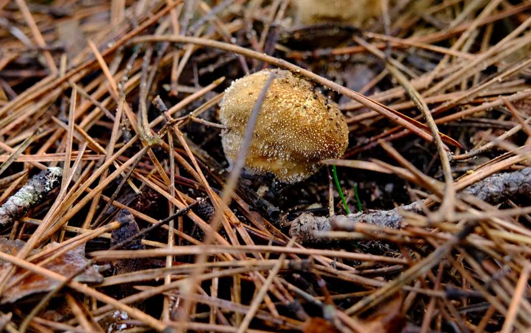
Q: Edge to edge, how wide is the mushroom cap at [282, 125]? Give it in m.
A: Approximately 0.036 m
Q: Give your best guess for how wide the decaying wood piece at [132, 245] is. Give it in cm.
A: Approximately 0.8 cm
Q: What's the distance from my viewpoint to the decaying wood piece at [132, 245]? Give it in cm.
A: Approximately 13.5 cm
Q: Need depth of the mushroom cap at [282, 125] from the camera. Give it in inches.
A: Approximately 5.6 in
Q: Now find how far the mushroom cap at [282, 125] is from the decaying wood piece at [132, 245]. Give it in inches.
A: Approximately 1.9 in
